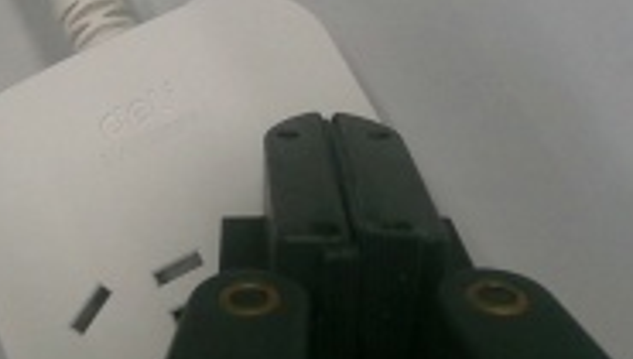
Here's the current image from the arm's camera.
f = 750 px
Tell me if the power strip @ column 107, row 217 is beyond 3 inches from the camera. Reply YES or NO.
=> YES.
I'd like the distance from the camera to the spot at pixel column 5, row 29. Reply in plain English.
=> The camera sees the spot at pixel column 5, row 29 at a depth of 6.0 inches.
What distance separates the spot at pixel column 131, row 56 from the camera? Reply in plain English.
=> From the look of it, the spot at pixel column 131, row 56 is 4.7 inches from the camera.
Can you tell how far the spot at pixel column 114, row 223 is from the camera? Reply in plain English.
=> The camera is separated from the spot at pixel column 114, row 223 by 4.5 inches.
Compute the depth of the spot at pixel column 576, row 251 in camera coordinates. Reply in plain English.
=> The camera sees the spot at pixel column 576, row 251 at a depth of 6.0 inches.
Less than 3 inches between the lens and the spot at pixel column 504, row 46? Reply YES or NO.
=> NO.
which of the spot at pixel column 66, row 73 and the spot at pixel column 535, row 193 does the camera see from farther away
Reply in plain English.
=> Given the spot at pixel column 66, row 73 and the spot at pixel column 535, row 193, the farther one from the lens is the spot at pixel column 535, row 193.
How much distance lies between the spot at pixel column 5, row 29 and the power strip @ column 107, row 217, point to point? Reply in plain English.
=> In the real scene, the spot at pixel column 5, row 29 and the power strip @ column 107, row 217 are separated by 2.5 inches, point to point.
